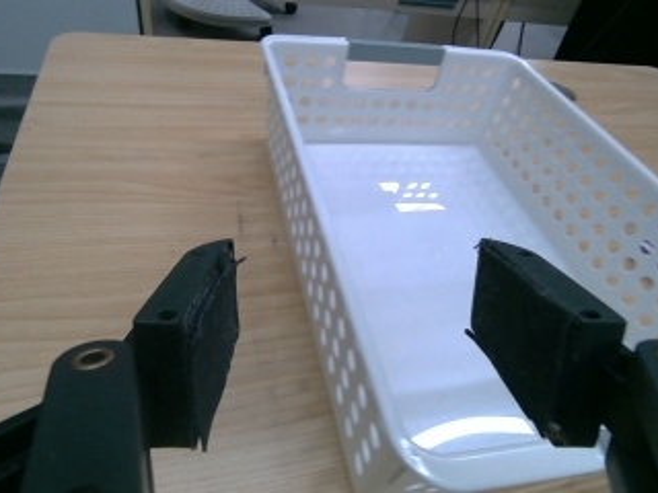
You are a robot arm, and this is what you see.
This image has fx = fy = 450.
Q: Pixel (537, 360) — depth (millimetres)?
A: It's roughly 80 millimetres from the lens.
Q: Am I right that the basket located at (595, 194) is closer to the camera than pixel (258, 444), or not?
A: No.
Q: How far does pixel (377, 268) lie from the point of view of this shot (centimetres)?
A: Around 28.9 centimetres.
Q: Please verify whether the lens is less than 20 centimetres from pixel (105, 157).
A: No.
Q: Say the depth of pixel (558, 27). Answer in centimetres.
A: Pixel (558, 27) sits about 175.1 centimetres away.
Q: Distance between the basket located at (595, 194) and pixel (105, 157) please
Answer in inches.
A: About 13.3 inches.
